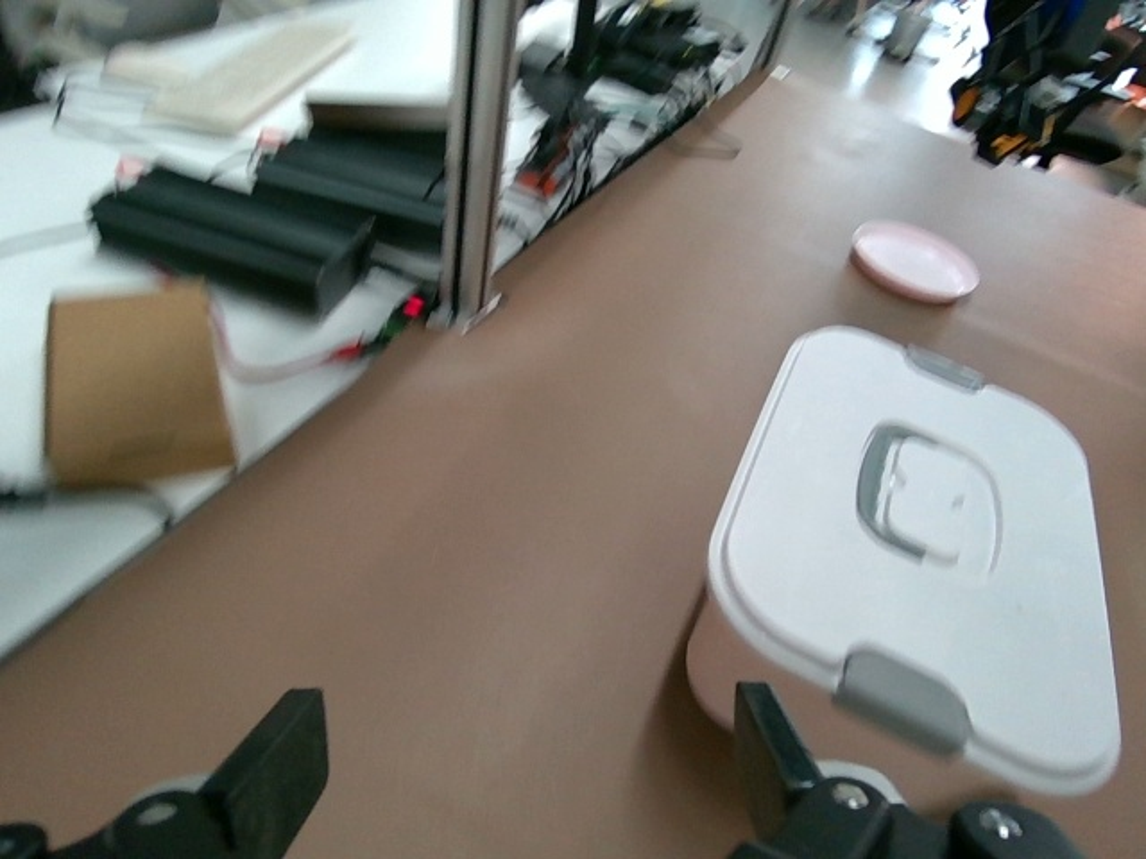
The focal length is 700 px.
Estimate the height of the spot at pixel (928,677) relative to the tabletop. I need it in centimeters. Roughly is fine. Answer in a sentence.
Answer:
It's 16 centimeters up.
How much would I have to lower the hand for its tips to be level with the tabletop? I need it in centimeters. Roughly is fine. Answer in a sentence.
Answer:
The drop is 30 centimeters.
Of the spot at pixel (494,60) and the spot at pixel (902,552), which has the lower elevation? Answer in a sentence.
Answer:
It's the spot at pixel (902,552).
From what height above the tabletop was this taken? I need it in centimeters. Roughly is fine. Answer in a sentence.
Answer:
It's 46 centimeters up.
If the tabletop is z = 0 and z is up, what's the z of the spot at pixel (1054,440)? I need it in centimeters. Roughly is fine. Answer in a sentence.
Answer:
It's 16 centimeters up.
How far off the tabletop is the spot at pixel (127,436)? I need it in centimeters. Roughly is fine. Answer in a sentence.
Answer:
It's 5 centimeters up.
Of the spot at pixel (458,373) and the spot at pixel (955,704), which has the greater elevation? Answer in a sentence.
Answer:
It's the spot at pixel (955,704).
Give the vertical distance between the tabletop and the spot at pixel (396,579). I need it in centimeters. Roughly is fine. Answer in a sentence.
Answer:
It's 0 centimeters up.
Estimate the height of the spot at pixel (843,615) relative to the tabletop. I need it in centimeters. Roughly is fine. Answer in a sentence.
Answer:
Its height is 16 centimeters.
